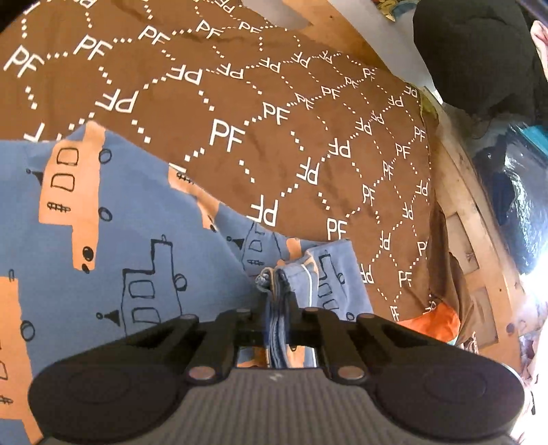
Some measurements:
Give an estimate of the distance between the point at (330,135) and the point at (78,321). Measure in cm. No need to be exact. about 31 cm
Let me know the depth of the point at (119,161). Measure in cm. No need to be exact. about 14 cm
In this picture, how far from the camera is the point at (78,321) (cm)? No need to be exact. about 10 cm
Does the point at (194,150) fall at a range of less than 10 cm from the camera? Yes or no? no
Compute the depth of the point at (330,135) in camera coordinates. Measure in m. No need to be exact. about 0.30 m
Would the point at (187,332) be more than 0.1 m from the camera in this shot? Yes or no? no
